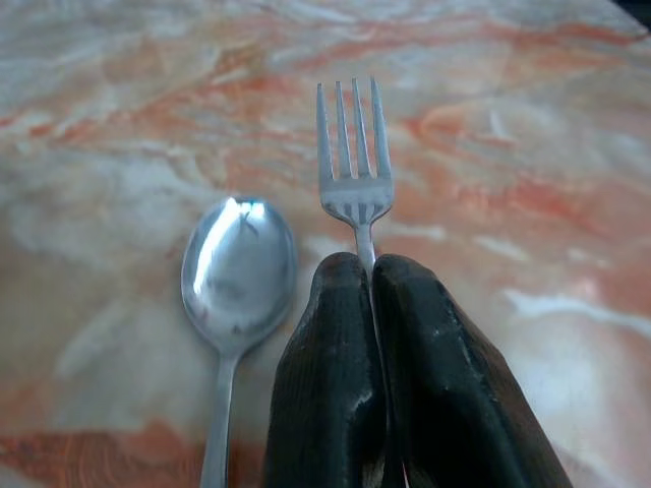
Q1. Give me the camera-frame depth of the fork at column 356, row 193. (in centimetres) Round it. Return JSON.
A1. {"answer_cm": 14}

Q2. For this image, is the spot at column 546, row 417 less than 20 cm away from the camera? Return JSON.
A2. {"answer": true}

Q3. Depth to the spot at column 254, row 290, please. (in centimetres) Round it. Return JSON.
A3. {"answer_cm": 14}

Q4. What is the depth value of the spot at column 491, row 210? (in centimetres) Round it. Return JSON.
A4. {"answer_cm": 19}

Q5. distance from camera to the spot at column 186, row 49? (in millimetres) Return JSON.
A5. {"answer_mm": 309}

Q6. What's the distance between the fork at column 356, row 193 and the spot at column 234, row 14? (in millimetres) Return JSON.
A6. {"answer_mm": 310}

